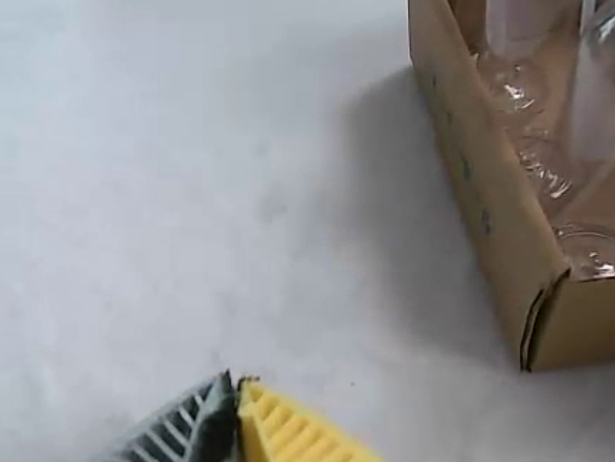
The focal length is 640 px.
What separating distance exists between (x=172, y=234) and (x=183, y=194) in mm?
21

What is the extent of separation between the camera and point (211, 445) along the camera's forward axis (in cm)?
11.1

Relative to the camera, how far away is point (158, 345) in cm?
21.4

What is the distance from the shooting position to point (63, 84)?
1.024 ft

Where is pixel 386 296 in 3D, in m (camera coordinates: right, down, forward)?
(0.027, 0.022, 0.217)

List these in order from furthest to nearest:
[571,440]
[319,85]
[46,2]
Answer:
[46,2]
[319,85]
[571,440]

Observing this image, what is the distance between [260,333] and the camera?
0.21 meters

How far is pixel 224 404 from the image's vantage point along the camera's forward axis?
0.392 ft

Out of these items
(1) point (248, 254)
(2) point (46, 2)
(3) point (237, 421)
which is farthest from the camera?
(2) point (46, 2)

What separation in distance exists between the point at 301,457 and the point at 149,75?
0.24 meters

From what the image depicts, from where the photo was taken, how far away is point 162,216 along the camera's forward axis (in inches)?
9.89

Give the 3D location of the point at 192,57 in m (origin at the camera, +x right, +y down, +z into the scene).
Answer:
(-0.056, -0.084, 0.314)

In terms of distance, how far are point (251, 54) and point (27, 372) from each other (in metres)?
0.18

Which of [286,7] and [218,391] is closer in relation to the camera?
[218,391]

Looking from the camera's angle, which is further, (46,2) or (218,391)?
(46,2)

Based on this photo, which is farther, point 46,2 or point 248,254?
point 46,2

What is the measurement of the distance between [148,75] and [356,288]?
0.522 feet

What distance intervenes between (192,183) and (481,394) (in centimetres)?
13.9

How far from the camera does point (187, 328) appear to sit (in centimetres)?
21.7

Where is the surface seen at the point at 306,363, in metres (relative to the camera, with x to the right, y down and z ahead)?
(0.000, 0.043, 0.204)

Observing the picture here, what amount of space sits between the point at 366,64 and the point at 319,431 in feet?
0.71

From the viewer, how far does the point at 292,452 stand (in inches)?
4.19

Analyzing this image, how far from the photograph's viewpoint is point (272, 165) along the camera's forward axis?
26.3 cm
